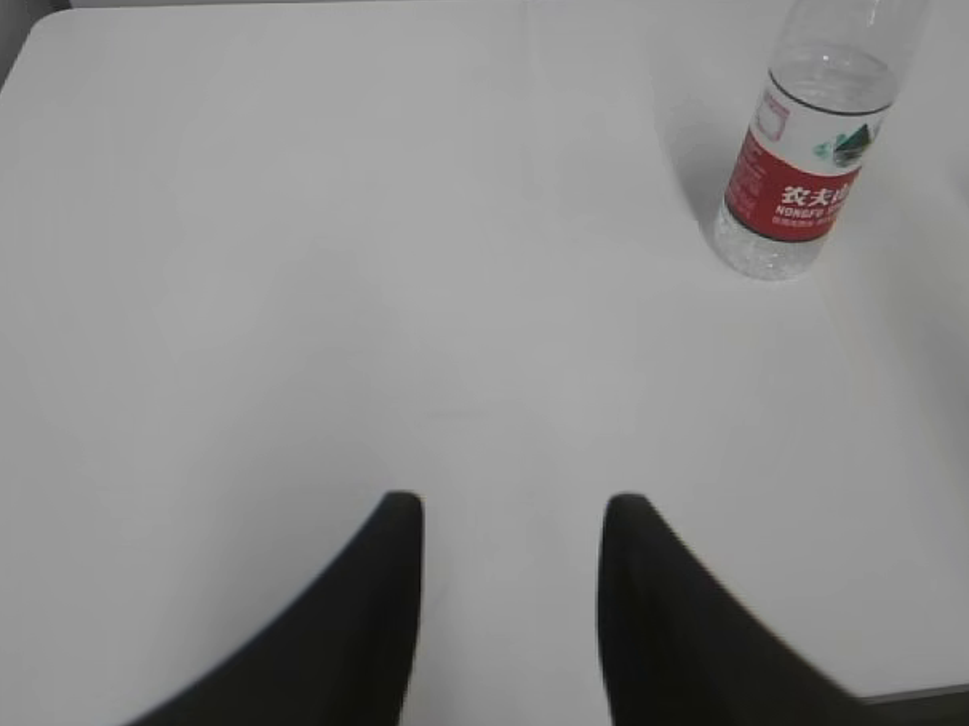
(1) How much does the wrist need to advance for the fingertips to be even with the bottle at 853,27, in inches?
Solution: 9.9 inches
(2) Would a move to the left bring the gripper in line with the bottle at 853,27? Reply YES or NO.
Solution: NO
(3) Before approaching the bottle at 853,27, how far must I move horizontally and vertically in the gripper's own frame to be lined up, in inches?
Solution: 5.5 inches to the right, 2.9 inches up
